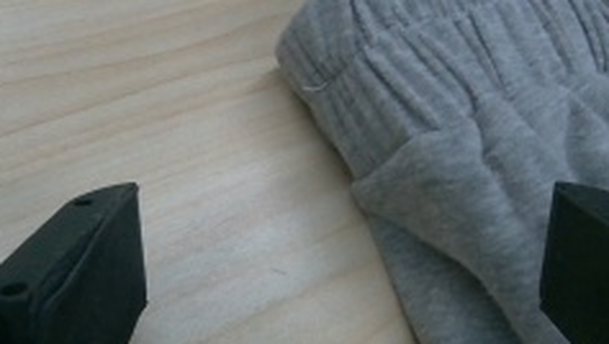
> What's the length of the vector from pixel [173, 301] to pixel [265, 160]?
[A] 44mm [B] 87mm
[A]
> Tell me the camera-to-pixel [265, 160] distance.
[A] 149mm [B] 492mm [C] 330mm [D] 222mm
[A]
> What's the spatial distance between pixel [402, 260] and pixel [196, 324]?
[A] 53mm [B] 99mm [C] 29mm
[A]
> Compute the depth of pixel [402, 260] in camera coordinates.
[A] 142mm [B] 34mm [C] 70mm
[A]
